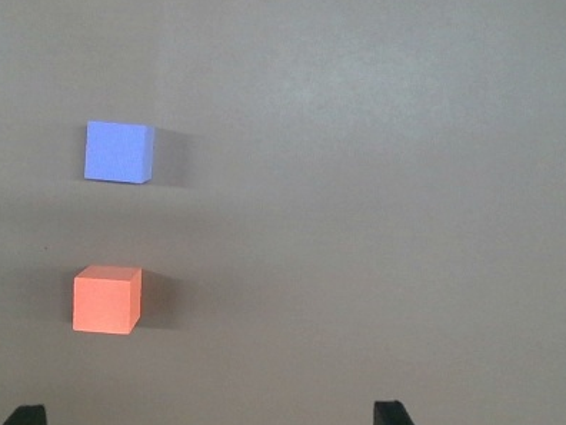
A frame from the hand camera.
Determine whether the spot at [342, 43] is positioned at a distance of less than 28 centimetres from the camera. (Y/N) N
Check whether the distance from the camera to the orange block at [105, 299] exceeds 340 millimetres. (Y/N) Y
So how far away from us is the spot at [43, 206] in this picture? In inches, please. roughly 25 inches
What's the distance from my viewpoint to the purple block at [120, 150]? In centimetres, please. roughly 56 centimetres
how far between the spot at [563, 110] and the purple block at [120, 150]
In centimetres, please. roughly 49 centimetres
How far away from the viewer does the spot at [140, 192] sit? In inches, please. roughly 25 inches
